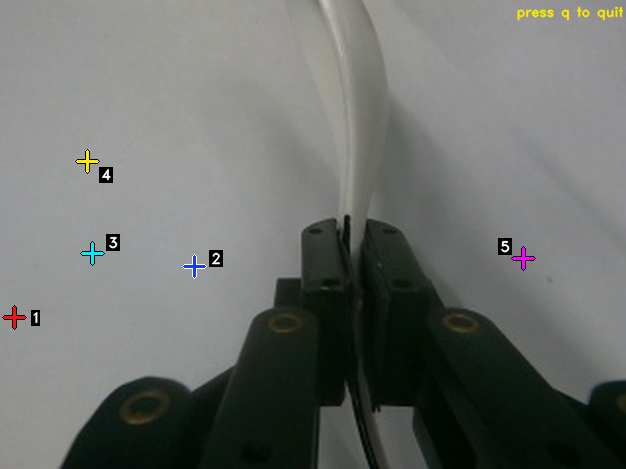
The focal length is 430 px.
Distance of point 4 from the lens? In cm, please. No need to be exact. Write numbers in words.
Fifteen centimetres
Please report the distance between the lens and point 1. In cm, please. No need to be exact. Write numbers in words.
Thirteen centimetres
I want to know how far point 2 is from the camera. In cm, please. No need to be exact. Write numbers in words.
Thirteen centimetres
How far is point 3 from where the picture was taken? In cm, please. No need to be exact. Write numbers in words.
Fourteen centimetres
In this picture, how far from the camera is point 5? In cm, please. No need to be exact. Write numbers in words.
Thirteen centimetres
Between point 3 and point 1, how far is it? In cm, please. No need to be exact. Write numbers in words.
Three centimetres
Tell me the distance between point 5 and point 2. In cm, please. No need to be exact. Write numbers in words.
Ten centimetres
